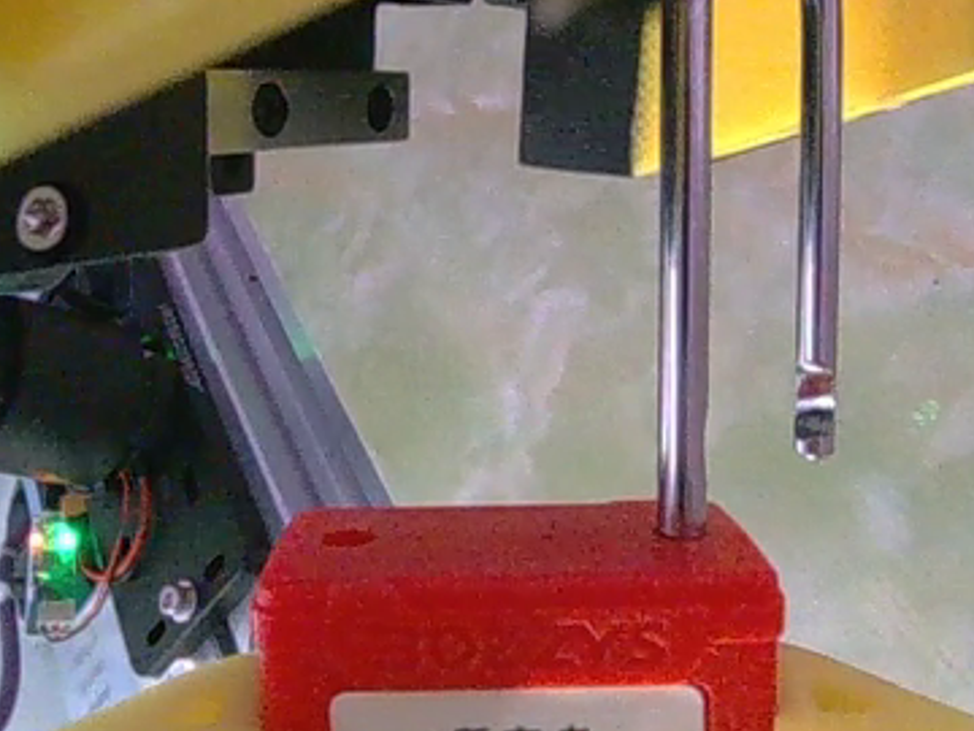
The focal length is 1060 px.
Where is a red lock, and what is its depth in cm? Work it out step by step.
Location: (520, 699)
Endpoints: (263, 724), (772, 724)
Apparent size = 772 - 263 = 509 px
Actual size ~ 3.6 cm
Distance = focal length * actual size / apparent size = 1060 * 3.6 / 509 = 7.5 cm
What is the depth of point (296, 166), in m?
0.40
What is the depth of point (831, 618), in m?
0.23
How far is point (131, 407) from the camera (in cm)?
38.4
